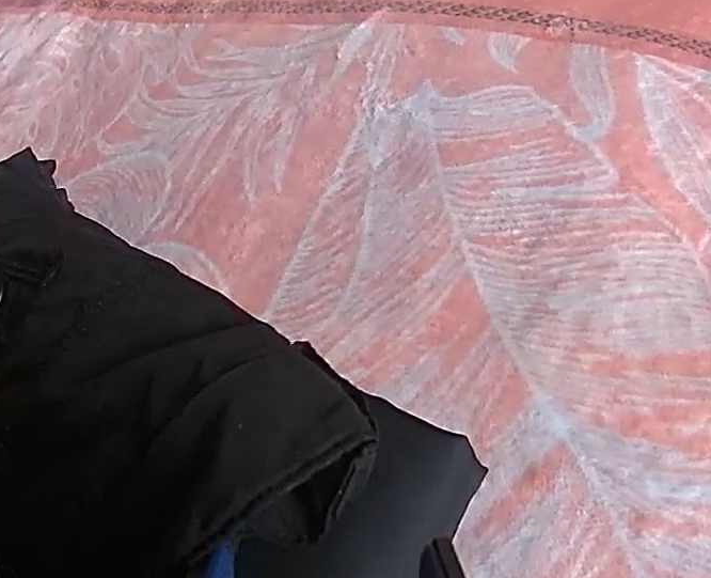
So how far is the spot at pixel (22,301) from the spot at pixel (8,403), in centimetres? around 4.4cm
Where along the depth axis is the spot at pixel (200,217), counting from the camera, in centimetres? around 33.2cm
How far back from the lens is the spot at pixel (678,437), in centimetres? around 20.0cm
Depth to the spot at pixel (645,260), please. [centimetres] around 23.9cm
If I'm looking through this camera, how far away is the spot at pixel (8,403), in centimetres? around 19.3cm
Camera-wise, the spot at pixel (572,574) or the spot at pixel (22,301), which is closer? the spot at pixel (572,574)
